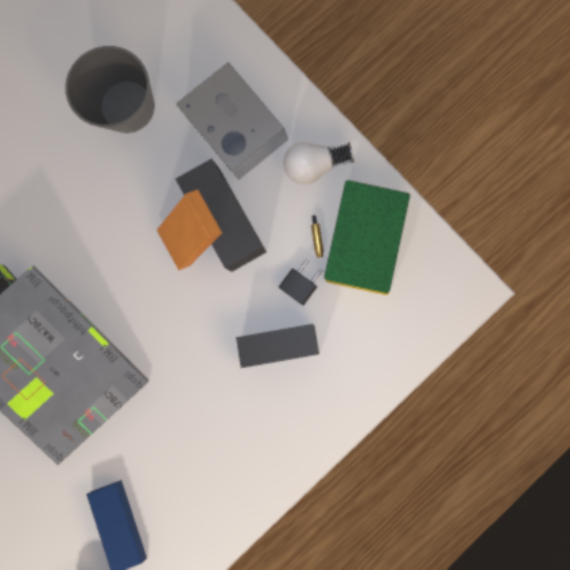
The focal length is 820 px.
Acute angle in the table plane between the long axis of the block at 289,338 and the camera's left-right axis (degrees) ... 9 degrees
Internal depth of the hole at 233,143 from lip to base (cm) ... 4.5 cm
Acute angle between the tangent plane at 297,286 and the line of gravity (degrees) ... 90 degrees
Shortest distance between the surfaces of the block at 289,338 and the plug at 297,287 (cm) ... 2.3 cm
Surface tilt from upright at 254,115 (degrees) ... 90 degrees
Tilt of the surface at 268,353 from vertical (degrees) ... 90 degrees
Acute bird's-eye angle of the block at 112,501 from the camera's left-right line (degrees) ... 70 degrees
